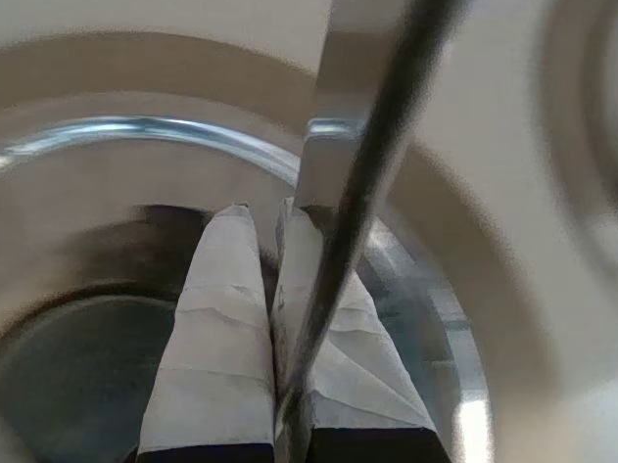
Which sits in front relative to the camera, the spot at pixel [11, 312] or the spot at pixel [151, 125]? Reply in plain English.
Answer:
The nearer one is the spot at pixel [11, 312].
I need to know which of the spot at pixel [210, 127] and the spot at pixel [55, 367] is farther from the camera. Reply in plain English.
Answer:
The farther one is the spot at pixel [210, 127].
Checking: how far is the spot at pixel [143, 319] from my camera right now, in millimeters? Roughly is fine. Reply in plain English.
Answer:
Somewhere near 240 millimetres.
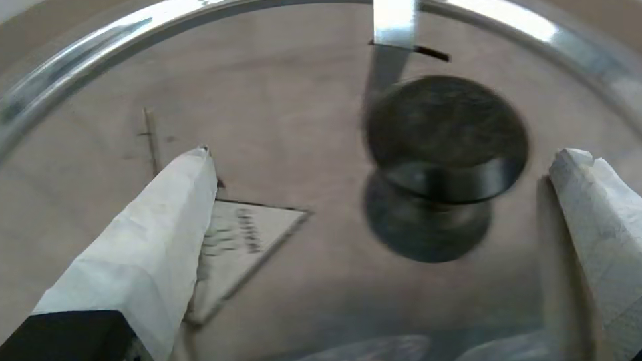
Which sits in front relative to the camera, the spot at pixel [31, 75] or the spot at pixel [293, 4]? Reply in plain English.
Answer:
The nearer one is the spot at pixel [31, 75].
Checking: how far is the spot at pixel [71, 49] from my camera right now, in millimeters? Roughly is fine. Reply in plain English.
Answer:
Somewhere near 173 millimetres.
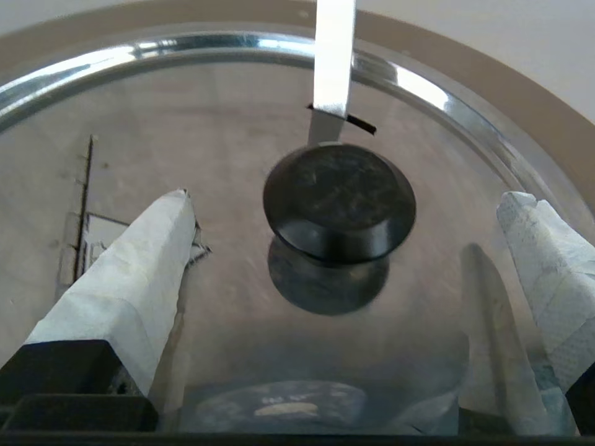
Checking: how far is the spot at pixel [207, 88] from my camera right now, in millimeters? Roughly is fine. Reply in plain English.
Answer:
Somewhere near 181 millimetres.
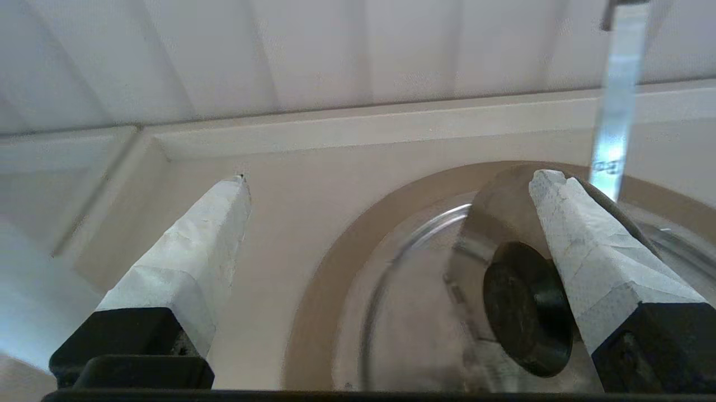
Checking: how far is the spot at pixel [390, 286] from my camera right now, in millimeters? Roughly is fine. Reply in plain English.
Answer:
Somewhere near 226 millimetres.
